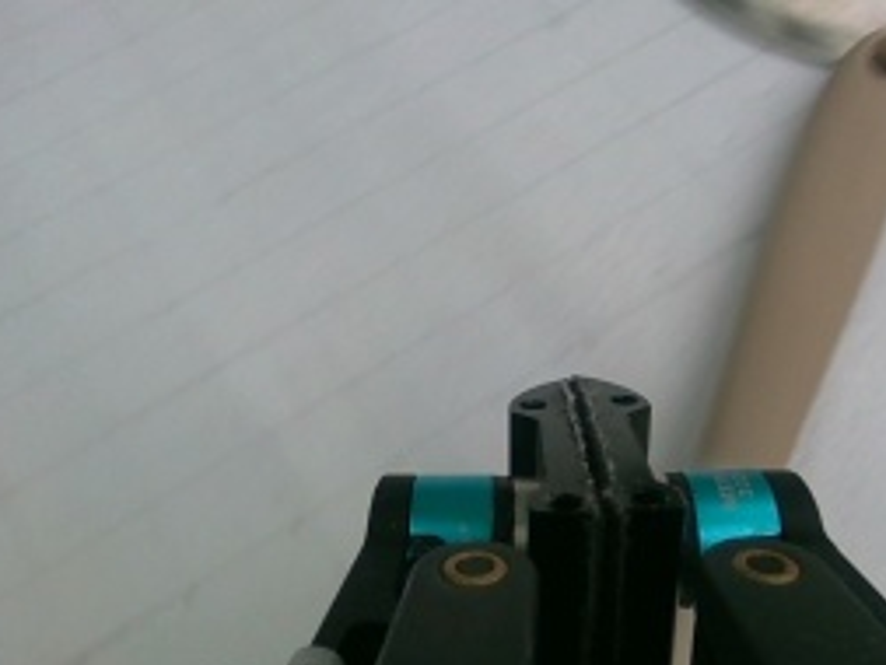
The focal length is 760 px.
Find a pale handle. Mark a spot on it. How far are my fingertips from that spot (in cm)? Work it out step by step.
Where the fingertips would meet: pixel (553, 463), depth ≈ 11.2 cm
Pale handle: pixel (842, 180), depth ≈ 17.4 cm
Forward = object depth - fingertip depth = 17.4 - 11.2 = 6.2 cm
Right of the fingertips ≈ 7.1 cm
Down from the fingertips ≈ -6.1 cm
Total distance = √(forward² + right² + down²) = √(6.2² + 7.1² + (-6.1)²) = 11.2 cm
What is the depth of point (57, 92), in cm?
19.1
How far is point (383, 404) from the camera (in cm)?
15.9
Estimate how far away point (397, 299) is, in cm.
16.8
